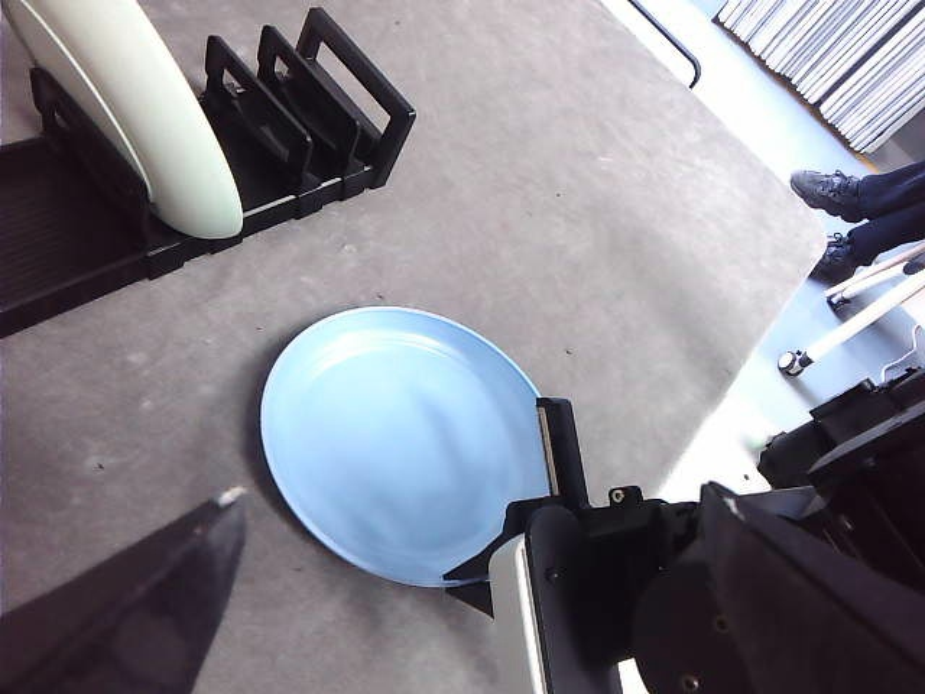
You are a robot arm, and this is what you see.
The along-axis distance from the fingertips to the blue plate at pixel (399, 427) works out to 0.29 m.
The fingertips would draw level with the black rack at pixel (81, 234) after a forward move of 0.31 m.
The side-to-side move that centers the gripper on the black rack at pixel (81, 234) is 0.25 m to the left.
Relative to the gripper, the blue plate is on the left.
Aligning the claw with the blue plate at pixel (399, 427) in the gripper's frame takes 0.05 m to the left and 0.13 m down.
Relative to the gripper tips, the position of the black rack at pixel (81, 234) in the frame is higher.
